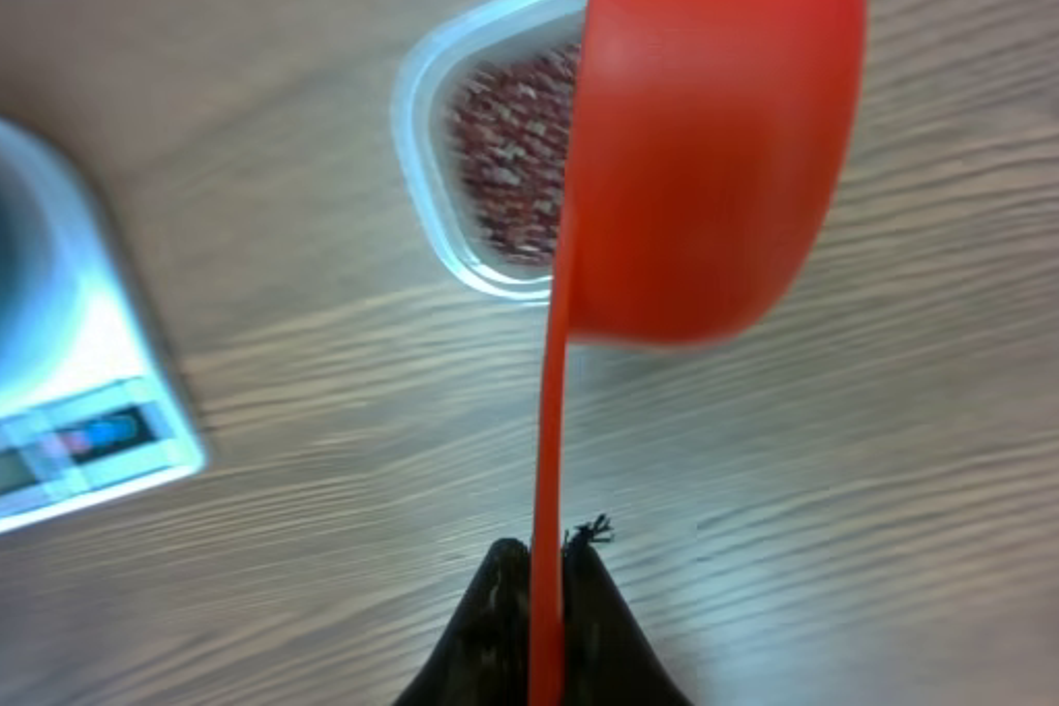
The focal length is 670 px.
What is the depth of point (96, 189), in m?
0.355
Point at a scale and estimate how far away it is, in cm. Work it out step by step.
Position in the image: (56, 429)
Edge pixels: (53, 150), (53, 516)
Span in the image = 516 - 150 = 366 px
Real span ≈ 20.3 cm
Depth = focal length · real span / span in the image = 670 · 20.3 / 366 = 37.2 cm
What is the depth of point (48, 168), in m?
0.332
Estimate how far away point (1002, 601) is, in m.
0.363
